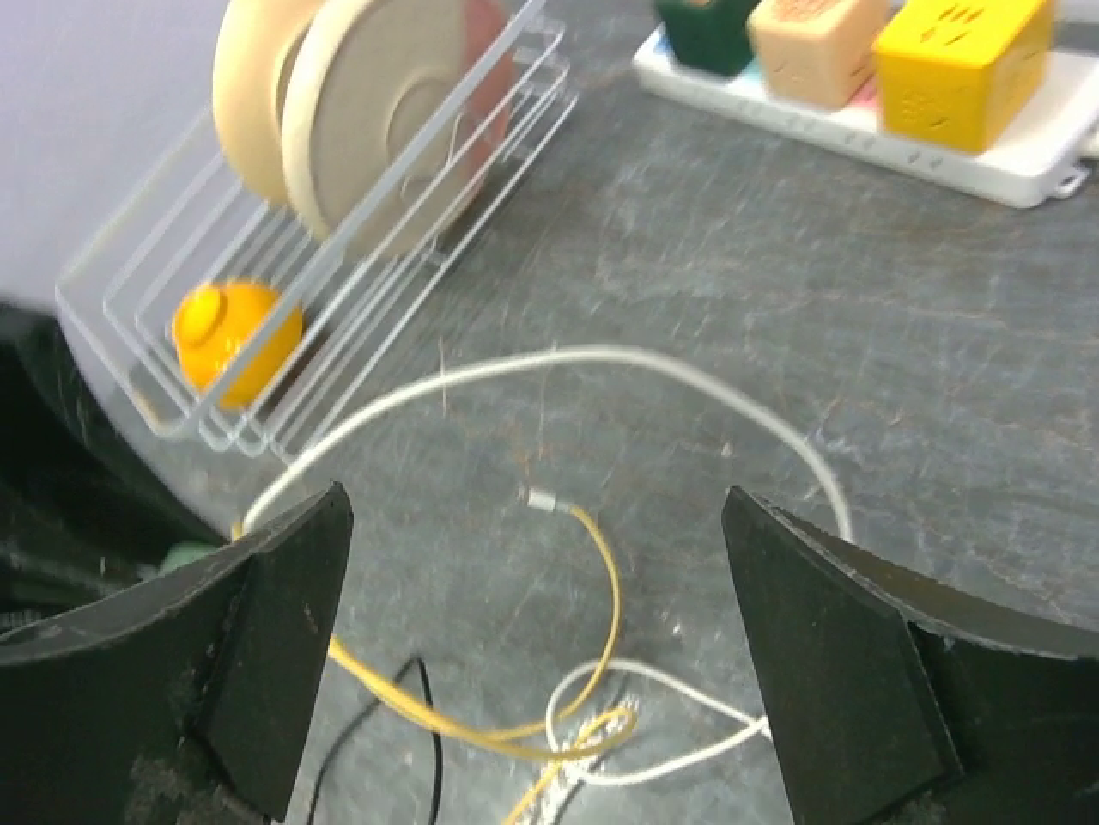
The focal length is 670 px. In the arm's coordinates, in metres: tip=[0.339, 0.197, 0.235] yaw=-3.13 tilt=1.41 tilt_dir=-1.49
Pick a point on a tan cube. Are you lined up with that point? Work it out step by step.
Tan cube: pixel (814, 43)
Spot straight below the gripper: (723, 666)
Error right in the image ≈ 0.111 m
Error up in the image ≈ 0.302 m
Image right, in the arm's axes = (cos(yaw), sin(yaw)) = (cos(-3.13), sin(-3.13)) = (-1.000, -0.012)
Image up, in the arm's axes = (-sin(yaw), cos(yaw)) = (0.012, -1.000)
Move = error right · image right + error up · image up = 0.111 · (-1.000, -0.012) + 0.302 · (0.012, -1.000) = (-0.107, -0.303) m
New position = tip + move = (0.339, 0.197) + (-0.107, -0.303) = (0.232, -0.106) m
Distance to move = √((-0.107)² + (-0.303)²) = 0.321 m
Lined up (within 0.02 m)? 0.321 ≥ 0.02, so no
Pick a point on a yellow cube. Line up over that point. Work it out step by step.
Yellow cube: pixel (959, 61)
Spot straight below the gripper: (723, 666)
Error right in the image ≈ 0.163 m
Error up in the image ≈ 0.241 m
Image right, in the arm's axes = (cos(yaw), sin(yaw)) = (cos(-3.13), sin(-3.13)) = (-1.000, -0.012)
Image up, in the arm's axes = (-sin(yaw), cos(yaw)) = (0.012, -1.000)
Move = error right · image right + error up · image up = 0.163 · (-1.000, -0.012) + 0.241 · (0.012, -1.000) = (-0.160, -0.243) m
New position = tip + move = (0.339, 0.197) + (-0.160, -0.243) = (0.179, -0.046) m
Distance to move = √((-0.160)² + (-0.243)²) = 0.291 m
Already lined up (within 0.02 m)? 0.291 ≥ 0.02, so no
